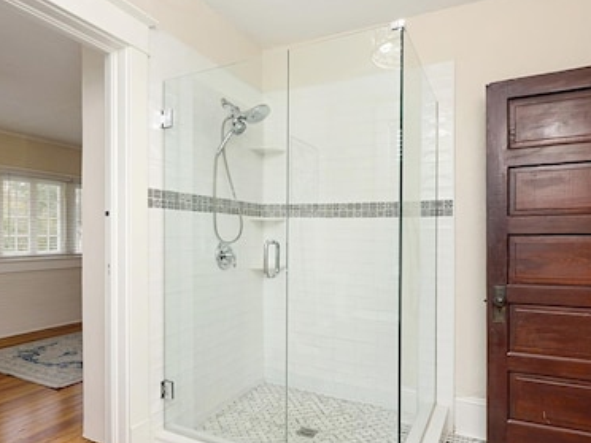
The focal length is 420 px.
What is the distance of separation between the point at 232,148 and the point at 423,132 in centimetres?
111

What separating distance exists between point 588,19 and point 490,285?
149 centimetres

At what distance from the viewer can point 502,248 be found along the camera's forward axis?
87.3 inches

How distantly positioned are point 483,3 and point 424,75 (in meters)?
0.50

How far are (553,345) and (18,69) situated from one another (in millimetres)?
3925

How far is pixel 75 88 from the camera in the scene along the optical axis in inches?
138

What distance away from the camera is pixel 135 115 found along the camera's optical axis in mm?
1971

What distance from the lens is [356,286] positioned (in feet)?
7.47

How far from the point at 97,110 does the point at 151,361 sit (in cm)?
135

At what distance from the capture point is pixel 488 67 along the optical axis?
2513mm

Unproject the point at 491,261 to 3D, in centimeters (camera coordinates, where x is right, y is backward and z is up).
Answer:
(102, -224, -22)

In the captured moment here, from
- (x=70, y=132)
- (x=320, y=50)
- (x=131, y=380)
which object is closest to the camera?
(x=131, y=380)

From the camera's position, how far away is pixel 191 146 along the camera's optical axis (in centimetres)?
231

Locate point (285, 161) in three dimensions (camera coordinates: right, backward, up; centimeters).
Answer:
(-7, -250, 35)

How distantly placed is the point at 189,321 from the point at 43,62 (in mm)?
2248

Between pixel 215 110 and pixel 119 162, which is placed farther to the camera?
pixel 215 110

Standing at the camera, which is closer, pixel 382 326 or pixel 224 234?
pixel 382 326

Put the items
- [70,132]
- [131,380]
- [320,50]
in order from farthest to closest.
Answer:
[70,132] > [320,50] > [131,380]

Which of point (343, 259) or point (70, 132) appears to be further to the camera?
point (70, 132)

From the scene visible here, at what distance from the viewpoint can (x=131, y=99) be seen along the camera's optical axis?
1.95 m

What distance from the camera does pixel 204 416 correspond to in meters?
2.23

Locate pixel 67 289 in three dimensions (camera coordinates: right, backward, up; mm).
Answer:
(-2977, -5229, -898)

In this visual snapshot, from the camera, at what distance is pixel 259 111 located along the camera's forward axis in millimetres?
2610
